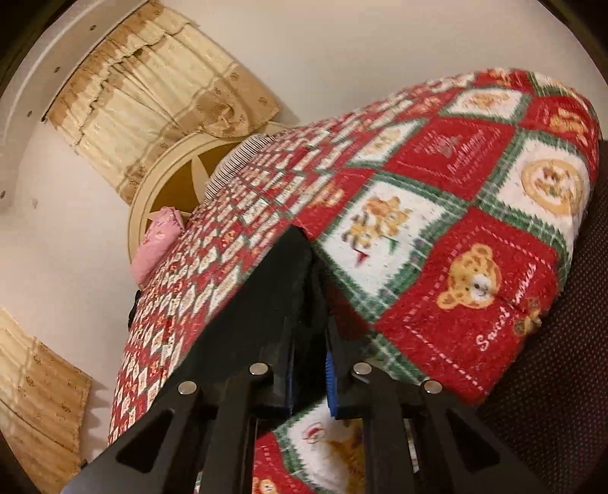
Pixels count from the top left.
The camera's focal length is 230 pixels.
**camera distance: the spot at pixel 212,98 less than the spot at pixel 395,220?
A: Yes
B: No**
B

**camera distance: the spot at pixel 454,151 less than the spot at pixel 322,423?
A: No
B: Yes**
A

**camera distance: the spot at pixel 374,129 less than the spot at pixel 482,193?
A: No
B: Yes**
A

